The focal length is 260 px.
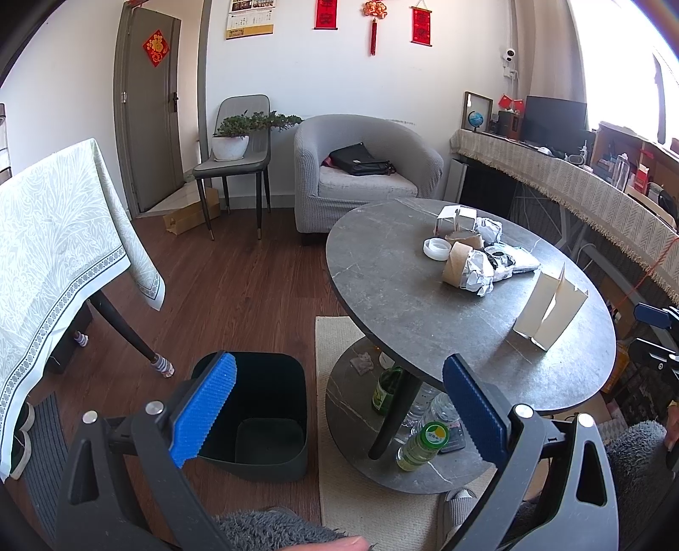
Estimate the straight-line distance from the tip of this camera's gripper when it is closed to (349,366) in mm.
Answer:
527

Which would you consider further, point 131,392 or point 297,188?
point 297,188

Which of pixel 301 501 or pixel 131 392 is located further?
pixel 131 392

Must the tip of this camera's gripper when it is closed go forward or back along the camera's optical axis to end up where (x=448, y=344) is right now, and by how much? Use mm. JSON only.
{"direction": "forward", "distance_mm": 78}

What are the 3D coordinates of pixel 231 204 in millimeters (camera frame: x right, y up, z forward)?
(-765, 550, 1727)

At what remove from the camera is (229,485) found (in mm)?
447

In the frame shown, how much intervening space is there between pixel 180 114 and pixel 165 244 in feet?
5.664

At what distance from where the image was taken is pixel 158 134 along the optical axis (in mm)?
1724

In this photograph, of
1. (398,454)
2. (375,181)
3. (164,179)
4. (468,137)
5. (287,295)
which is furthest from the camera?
(164,179)

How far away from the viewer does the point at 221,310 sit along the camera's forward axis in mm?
937

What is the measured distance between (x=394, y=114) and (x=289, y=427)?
5.772 ft

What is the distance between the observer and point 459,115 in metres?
1.402

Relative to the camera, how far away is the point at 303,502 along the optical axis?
17.27 inches

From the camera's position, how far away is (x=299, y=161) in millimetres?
1011

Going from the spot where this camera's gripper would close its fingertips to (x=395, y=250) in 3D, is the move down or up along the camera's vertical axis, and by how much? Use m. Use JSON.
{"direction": "up", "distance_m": 0.074}

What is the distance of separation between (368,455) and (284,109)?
1.758 metres

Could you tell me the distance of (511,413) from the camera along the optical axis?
64mm

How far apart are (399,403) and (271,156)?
5.376 ft

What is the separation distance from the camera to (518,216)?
1482 mm

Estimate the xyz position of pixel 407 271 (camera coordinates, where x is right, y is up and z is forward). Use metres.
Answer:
(0.082, 0.011, 0.296)

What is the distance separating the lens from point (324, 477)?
494mm

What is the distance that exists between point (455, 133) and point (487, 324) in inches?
70.27

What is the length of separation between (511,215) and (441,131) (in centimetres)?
78.9

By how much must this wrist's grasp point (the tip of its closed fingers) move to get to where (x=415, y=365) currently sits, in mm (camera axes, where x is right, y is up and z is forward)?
(62, -32, 61)

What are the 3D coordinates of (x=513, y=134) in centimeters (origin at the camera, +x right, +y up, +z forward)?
(122.8, 102.1, 128.9)

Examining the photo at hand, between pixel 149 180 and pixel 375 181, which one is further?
pixel 149 180

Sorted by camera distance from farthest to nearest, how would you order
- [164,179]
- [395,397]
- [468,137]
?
[164,179] → [468,137] → [395,397]
